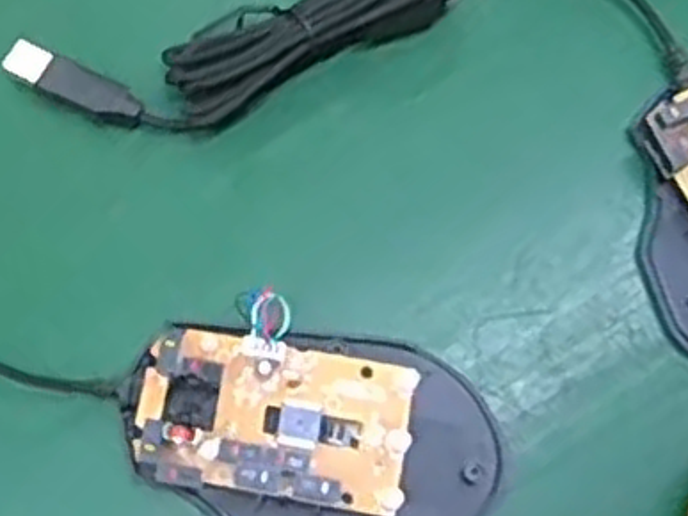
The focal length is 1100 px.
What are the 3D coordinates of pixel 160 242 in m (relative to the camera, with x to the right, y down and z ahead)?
(-0.058, -0.005, 0.340)

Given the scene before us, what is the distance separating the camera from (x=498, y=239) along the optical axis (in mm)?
353

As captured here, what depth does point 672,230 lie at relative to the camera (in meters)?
0.355

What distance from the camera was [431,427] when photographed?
329 millimetres

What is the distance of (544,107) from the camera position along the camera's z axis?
371 mm

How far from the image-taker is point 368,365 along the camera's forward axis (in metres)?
0.330

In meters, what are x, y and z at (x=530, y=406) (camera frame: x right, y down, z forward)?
(0.054, 0.045, 0.338)

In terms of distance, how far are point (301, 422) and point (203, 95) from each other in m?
0.109

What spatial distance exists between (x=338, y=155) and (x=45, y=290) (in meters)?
0.102

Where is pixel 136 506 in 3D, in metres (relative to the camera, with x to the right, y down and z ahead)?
(-0.062, 0.073, 0.317)

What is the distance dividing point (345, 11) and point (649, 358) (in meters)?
0.141

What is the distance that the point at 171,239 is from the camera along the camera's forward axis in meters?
0.340

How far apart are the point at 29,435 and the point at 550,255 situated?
0.169 m

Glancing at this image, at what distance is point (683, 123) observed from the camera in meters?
0.355

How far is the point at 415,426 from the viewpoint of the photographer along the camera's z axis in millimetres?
328

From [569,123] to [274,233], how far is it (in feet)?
0.338

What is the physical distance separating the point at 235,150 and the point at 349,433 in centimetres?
9.6

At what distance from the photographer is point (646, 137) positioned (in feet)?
1.183
